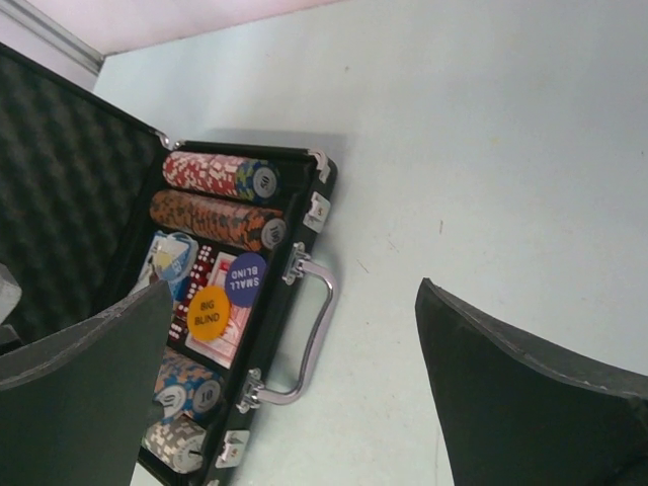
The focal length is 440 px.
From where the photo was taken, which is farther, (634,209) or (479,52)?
(479,52)

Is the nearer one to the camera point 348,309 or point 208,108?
point 348,309

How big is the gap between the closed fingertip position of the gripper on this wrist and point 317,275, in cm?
20.3

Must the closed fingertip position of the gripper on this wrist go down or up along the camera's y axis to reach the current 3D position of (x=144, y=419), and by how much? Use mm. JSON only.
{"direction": "down", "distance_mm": 33}

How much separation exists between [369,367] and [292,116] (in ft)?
0.849

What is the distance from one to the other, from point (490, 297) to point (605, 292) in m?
0.064

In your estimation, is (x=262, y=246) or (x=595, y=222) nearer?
(x=595, y=222)

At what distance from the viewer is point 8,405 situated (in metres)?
0.062

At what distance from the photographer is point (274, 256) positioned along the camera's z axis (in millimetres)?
346

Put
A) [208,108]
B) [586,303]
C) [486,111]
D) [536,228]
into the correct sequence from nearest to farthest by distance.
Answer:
[586,303], [536,228], [486,111], [208,108]

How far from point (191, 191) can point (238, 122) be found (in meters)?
0.101

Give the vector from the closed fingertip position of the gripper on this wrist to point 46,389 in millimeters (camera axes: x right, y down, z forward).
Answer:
(-37, 8, -77)

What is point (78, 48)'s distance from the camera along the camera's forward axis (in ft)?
2.364

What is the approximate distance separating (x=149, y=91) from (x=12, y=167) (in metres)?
0.272

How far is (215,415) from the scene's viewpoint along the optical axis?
0.334 meters

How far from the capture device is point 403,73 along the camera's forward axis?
0.390m

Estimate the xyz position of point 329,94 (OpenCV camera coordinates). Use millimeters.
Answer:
(4, -145, 427)

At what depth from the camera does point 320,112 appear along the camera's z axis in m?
0.426

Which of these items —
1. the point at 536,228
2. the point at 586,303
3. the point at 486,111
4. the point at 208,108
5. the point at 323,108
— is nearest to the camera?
the point at 586,303

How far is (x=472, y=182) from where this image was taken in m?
0.327

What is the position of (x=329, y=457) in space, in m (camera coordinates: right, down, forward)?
(0.003, 0.155, 0.316)

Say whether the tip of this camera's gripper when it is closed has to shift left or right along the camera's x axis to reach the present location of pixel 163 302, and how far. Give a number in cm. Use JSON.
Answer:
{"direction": "left", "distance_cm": 4.0}

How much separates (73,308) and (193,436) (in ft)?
0.670

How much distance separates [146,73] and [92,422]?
64.9 centimetres

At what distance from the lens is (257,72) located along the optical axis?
49.4cm

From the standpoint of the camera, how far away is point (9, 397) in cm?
6.2

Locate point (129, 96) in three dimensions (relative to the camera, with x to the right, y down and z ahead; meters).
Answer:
(-0.293, -0.219, 0.634)
